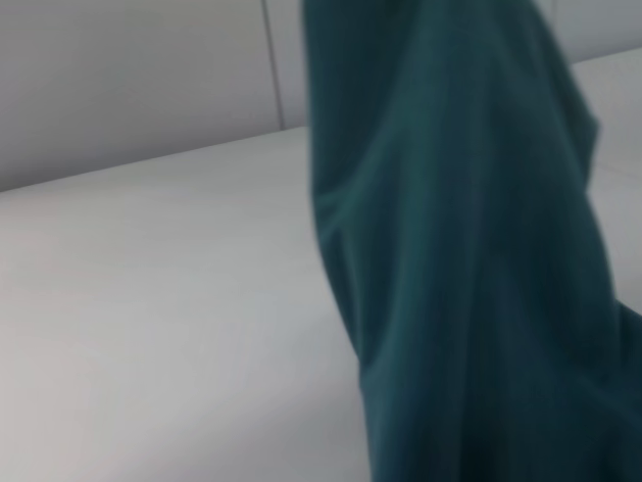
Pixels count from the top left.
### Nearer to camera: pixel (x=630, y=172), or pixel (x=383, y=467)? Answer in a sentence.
Between pixel (x=630, y=172) and pixel (x=383, y=467), the one more in the foreground is pixel (x=383, y=467).

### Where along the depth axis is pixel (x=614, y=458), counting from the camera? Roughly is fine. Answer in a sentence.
From the lens, pixel (x=614, y=458) is about 245 millimeters away.

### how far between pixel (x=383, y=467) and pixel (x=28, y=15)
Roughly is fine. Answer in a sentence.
The distance separating pixel (x=383, y=467) and pixel (x=28, y=15) is roughly 547 millimeters.

